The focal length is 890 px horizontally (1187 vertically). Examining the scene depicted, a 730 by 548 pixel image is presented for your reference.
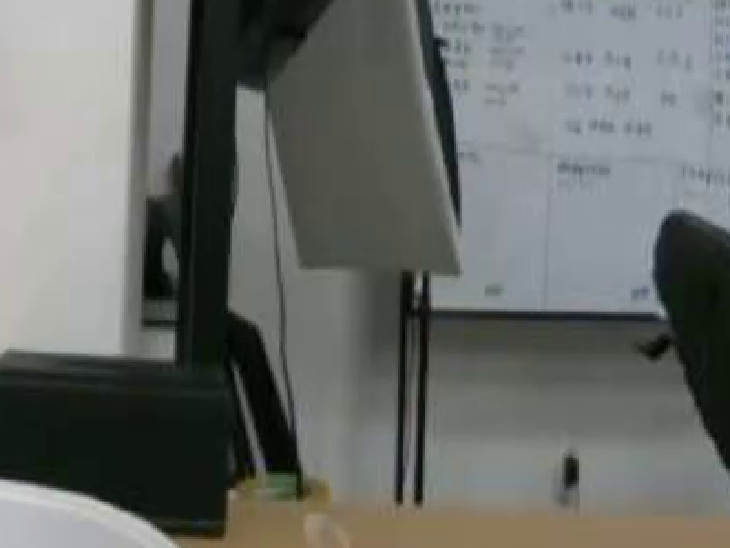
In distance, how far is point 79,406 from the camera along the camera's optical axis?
2.269 feet

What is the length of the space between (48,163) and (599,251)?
247.8 cm

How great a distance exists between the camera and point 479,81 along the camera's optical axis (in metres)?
2.935

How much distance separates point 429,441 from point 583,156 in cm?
87.1

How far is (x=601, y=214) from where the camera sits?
3054mm

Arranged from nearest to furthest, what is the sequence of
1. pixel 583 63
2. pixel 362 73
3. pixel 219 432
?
pixel 219 432, pixel 362 73, pixel 583 63

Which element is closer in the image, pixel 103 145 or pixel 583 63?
pixel 103 145

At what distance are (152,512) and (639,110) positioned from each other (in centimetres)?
264.1

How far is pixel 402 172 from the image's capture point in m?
1.937

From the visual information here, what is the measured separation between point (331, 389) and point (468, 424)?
48.6 centimetres

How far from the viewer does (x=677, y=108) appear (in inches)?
121.87

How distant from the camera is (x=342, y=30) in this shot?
188.4cm

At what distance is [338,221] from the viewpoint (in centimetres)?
210.2

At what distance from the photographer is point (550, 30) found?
297.6 centimetres

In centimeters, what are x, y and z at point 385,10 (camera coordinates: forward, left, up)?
(182.1, -3.6, 40.1)

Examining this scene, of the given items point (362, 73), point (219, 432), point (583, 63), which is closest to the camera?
point (219, 432)

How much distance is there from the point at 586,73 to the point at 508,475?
1049 millimetres

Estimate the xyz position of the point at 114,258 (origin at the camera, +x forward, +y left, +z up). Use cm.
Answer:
(83.2, 24.2, 1.1)

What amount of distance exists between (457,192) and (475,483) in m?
1.276

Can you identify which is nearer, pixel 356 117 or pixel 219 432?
pixel 219 432

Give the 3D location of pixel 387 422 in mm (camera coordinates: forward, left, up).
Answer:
(3067, -64, -377)

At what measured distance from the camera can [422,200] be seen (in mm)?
1931
